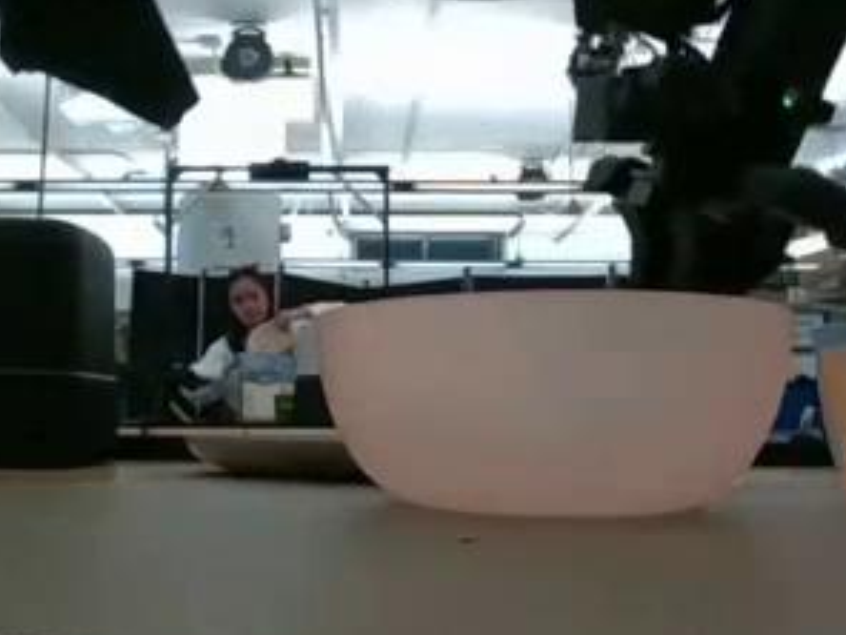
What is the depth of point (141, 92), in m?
0.456
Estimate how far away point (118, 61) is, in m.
0.405
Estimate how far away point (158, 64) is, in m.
0.414
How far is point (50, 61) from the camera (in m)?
0.445
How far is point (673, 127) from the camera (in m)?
0.436
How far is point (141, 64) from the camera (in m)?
0.410
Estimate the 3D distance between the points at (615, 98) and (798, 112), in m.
0.095
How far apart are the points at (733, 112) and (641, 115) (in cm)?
5.0
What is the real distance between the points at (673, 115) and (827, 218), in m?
0.079
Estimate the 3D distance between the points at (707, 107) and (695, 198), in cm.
6.1
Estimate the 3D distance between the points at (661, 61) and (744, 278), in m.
0.115
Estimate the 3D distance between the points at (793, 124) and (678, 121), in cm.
7.0
